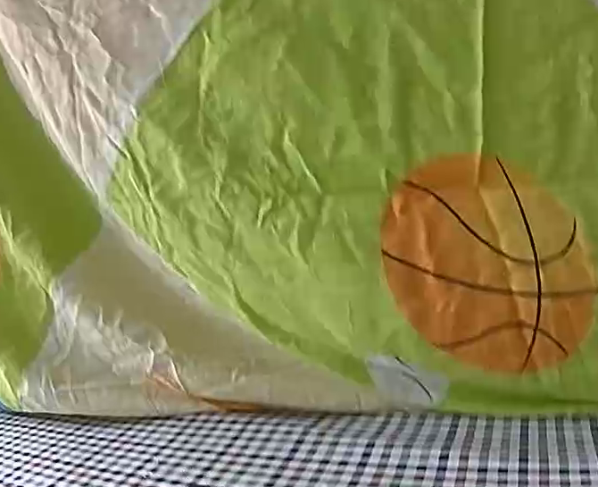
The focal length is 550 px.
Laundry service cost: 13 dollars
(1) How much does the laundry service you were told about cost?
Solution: 13 dollars
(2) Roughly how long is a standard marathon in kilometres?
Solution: A standard marathon is about 42 kilometres long.
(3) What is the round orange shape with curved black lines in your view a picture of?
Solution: A basketball
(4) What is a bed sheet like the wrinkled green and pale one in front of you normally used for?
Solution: It is normally used to cover a bed.
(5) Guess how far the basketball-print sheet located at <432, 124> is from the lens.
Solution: About 36.4 cm from the camera.
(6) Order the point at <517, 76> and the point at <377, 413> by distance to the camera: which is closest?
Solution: The point at <517, 76> is the nearer one.
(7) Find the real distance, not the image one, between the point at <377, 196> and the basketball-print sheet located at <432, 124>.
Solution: ~6.3 cm
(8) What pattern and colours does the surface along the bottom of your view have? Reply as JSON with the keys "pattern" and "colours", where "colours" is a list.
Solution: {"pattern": "checkered", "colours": ["dark blue", "white"]}
